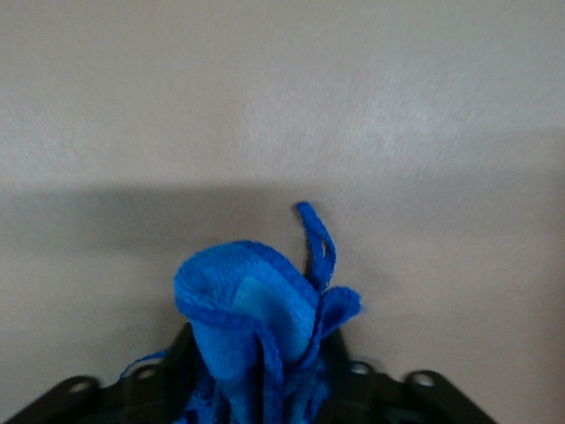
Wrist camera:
> Depth to the surface at (269, 227), please. Report lengths in inches. Roughly is fine.
6
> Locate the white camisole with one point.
not in view
> Locate the cloth and estimate the distance from the camera (inches).
(252, 305), 4 inches
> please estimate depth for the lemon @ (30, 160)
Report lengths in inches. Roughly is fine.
no lemon in this image
